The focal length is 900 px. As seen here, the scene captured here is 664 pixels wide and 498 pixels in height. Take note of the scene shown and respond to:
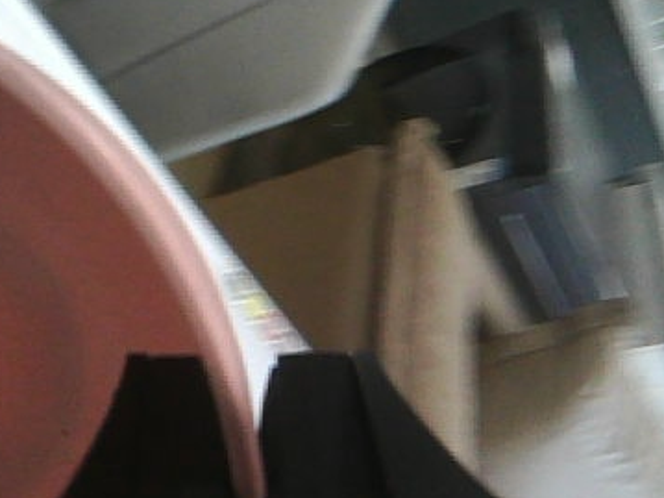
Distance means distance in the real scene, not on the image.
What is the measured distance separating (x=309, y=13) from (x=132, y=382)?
93.2 centimetres

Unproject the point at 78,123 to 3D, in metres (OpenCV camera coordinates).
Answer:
(-0.037, -0.018, 0.129)

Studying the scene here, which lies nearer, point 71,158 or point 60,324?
point 71,158

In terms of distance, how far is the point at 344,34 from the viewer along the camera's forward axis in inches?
39.13

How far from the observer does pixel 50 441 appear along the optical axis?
16.3 centimetres

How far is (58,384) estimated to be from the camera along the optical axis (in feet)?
0.53

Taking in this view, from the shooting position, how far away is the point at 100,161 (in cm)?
13.2

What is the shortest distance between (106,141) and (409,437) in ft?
0.21

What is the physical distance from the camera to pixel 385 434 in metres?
0.09

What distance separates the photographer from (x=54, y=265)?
0.505 ft

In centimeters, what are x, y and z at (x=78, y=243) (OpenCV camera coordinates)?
(-4.2, -0.1, 14.9)

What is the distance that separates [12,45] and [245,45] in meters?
0.39

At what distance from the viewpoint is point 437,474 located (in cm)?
8.9

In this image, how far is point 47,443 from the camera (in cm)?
16.3

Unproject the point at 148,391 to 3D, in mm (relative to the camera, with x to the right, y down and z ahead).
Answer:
(-21, 16, 103)

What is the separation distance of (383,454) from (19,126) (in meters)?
0.08

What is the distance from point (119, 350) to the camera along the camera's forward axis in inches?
6.02

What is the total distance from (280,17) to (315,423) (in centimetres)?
93.9
